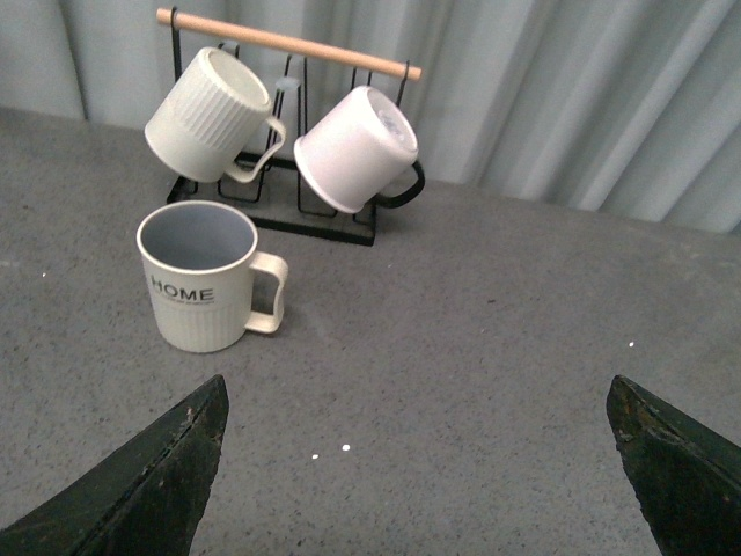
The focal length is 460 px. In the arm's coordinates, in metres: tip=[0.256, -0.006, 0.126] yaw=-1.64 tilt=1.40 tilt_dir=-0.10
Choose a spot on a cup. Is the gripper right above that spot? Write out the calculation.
Cup: at (202, 260)
Where the gripper would land: below the image
Gap right in the image ~ -0.122 m
Gap up in the image ~ 0.254 m
Image right, in the arm's axes = (cos(yaw), sin(yaw)) = (cos(-1.64), sin(-1.64)) = (-0.069, -0.998)
Image up, in the arm's axes = (-sin(yaw), cos(yaw)) = (0.998, -0.069)
Move = gap right * image right + gap up * image up = -0.122 * (-0.069, -0.998) + 0.254 * (0.998, -0.069) = (0.262, 0.104) m
Goal = tip + move = (0.256, -0.006) + (0.262, 0.104) = (0.518, 0.098) m
Distance to move = sqrt(0.262**2 + 0.104**2) = 0.282 m
Lined up (within 0.02 m)? 0.282 >= 0.02, so no
